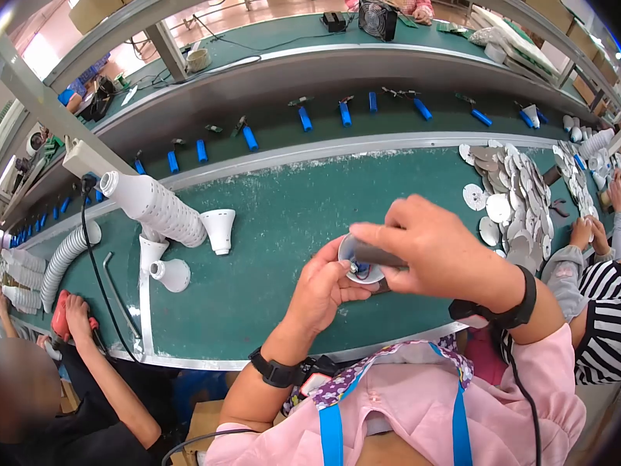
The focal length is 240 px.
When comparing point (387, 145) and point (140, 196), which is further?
point (387, 145)

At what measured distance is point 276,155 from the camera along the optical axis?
1.565 feet

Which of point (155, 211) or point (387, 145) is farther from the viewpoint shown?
point (387, 145)

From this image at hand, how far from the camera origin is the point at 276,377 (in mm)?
251

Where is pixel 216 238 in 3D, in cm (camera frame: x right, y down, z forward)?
(-16.3, 1.0, 39.3)

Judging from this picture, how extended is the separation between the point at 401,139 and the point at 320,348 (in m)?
0.450

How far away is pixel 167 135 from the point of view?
0.524 m

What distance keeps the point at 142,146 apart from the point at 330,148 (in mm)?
530

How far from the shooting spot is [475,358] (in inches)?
19.39

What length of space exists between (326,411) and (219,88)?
2.163 feet

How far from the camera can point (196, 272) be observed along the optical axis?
0.412 metres

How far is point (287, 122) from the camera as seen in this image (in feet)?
1.746

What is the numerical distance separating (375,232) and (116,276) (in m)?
0.573

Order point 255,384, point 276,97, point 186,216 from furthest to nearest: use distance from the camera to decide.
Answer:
point 276,97 > point 186,216 > point 255,384

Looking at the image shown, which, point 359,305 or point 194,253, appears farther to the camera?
point 194,253

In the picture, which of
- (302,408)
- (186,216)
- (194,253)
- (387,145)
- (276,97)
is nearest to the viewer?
(302,408)

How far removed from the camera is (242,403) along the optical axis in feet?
0.797

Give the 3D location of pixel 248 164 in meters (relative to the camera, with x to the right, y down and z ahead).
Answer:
(-0.130, -0.144, 0.476)

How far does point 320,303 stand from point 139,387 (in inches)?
27.81

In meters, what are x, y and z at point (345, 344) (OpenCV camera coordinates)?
(0.058, 0.184, 0.360)

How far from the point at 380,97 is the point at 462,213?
0.350 metres

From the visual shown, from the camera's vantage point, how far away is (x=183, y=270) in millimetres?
403

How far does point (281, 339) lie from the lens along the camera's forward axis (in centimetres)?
25.9
